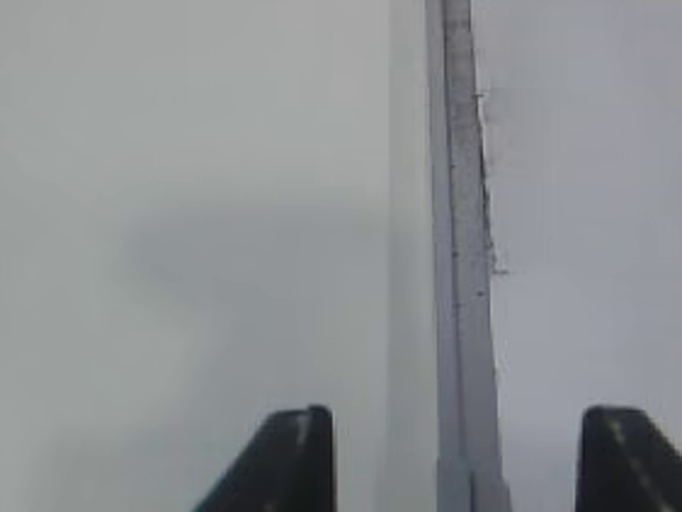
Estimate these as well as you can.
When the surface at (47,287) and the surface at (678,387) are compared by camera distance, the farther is the surface at (47,287).
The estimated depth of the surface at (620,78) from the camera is 430 millimetres.
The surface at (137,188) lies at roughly 438 millimetres from the camera.
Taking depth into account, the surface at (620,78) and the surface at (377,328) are 135 millimetres apart.
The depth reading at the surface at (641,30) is 443 millimetres.
